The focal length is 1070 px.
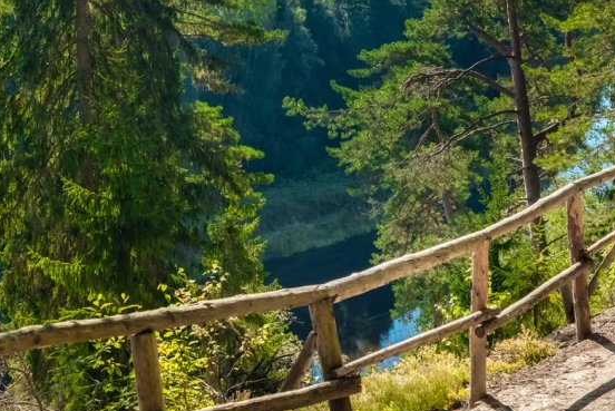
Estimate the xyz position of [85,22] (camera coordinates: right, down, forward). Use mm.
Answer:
(-4656, -3825, 22201)

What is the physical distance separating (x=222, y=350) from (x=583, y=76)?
14978 millimetres

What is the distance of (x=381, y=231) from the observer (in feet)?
128

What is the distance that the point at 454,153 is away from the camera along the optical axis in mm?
30928

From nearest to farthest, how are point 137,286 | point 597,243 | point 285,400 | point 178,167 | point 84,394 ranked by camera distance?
point 285,400, point 597,243, point 84,394, point 137,286, point 178,167

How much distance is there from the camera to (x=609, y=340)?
9.24 m

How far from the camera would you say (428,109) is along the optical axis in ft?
108

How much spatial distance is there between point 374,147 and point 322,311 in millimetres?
27384

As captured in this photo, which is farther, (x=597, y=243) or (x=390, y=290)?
(x=390, y=290)

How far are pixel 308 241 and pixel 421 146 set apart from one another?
48316mm

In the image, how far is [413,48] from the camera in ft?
112

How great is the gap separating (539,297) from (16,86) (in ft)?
57.7

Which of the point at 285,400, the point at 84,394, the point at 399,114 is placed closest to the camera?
the point at 285,400

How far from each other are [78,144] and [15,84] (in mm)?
3273

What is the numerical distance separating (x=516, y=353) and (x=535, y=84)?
842 inches

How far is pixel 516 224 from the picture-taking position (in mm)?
8054

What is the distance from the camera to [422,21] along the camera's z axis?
108ft

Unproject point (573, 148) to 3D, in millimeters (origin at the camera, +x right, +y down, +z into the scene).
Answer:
(7159, -1532, 29276)

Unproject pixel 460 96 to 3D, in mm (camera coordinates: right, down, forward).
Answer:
(5140, -3675, 36325)

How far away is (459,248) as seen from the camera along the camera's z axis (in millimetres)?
7386

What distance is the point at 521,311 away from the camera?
8123mm

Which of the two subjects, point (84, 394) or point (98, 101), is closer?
point (84, 394)

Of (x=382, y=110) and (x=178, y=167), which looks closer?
(x=178, y=167)
